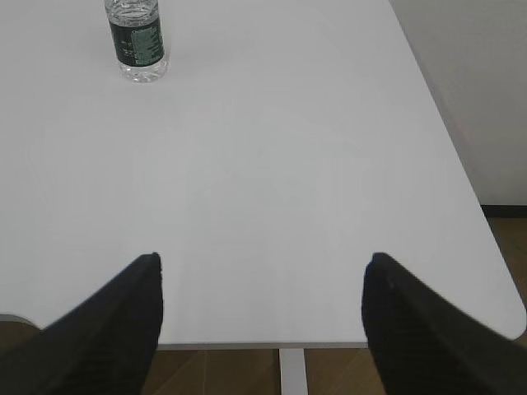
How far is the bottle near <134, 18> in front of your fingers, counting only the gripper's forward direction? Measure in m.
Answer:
Still 0.396m.
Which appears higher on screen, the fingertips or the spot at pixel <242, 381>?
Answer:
In the picture, the fingertips appear higher than the spot at pixel <242, 381>.
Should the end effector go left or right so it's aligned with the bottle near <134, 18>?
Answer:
It's left for the bottle near <134, 18>.
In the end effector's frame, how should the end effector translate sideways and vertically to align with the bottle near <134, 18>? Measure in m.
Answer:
Go 0.135m to the left and 0.052m up.
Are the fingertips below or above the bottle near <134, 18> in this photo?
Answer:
The fingertips appear below the bottle near <134, 18> in the photo.
